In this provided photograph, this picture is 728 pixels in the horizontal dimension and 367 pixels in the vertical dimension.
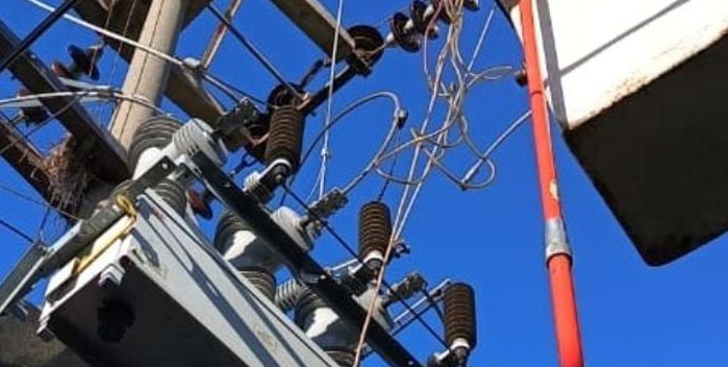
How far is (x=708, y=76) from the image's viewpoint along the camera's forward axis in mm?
3439

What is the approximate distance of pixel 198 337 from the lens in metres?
5.02

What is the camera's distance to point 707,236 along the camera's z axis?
12.4 feet

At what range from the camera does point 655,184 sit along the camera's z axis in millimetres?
3658

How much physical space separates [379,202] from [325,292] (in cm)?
77

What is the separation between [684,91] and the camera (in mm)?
3459

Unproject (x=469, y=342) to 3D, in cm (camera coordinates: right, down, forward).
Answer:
(47, 72, 640)

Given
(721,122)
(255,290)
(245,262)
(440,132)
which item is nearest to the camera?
(721,122)

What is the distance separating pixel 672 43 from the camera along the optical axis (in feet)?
11.4

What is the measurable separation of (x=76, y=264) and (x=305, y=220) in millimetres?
1822

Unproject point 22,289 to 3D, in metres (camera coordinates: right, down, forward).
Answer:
(-1.32, 0.41, 5.34)

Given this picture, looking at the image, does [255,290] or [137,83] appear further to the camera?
[137,83]

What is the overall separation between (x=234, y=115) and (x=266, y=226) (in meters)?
1.59

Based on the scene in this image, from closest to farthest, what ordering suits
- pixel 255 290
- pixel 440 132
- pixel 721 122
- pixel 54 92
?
pixel 721 122
pixel 440 132
pixel 255 290
pixel 54 92

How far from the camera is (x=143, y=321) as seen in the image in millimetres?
4980

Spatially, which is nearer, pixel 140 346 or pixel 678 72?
pixel 678 72

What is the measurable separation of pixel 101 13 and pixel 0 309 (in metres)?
4.00

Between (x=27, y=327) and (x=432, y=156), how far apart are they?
194 centimetres

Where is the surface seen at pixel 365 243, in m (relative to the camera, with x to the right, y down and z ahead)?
(0.00, 0.28, 6.51)

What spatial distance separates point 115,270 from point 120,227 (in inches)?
9.6

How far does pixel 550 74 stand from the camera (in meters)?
3.66

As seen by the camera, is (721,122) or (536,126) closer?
(536,126)

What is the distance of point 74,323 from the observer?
5034 mm
